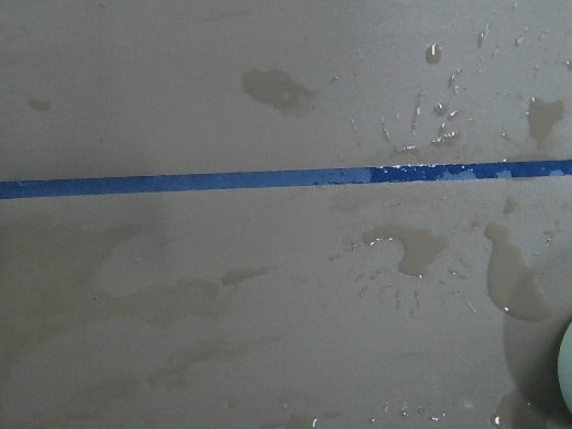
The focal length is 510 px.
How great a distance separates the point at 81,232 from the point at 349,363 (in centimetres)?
17.8

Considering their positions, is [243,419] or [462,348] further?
[462,348]

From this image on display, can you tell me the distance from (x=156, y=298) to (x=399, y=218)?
0.157 m

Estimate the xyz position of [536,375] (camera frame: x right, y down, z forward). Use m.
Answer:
(0.160, 0.103, 0.329)

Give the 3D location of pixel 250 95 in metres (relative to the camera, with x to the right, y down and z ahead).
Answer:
(-0.022, -0.073, 0.315)

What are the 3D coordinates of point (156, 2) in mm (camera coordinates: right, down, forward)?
(-79, -129, 311)

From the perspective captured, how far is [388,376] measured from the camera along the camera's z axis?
0.316 meters

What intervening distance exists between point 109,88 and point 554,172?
28.7 cm

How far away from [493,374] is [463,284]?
0.060 meters

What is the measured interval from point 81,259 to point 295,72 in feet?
0.562

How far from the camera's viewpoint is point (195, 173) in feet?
1.010

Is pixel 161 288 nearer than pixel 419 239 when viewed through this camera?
Yes

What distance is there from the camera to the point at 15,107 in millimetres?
296

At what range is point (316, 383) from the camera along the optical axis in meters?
0.310

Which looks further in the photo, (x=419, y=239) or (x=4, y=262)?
(x=419, y=239)

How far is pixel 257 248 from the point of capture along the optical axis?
1.018ft

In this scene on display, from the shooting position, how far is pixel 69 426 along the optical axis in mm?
289

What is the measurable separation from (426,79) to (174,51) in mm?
159

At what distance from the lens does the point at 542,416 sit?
32.8 cm

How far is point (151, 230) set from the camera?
0.992 feet

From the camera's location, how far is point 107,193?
30.0cm
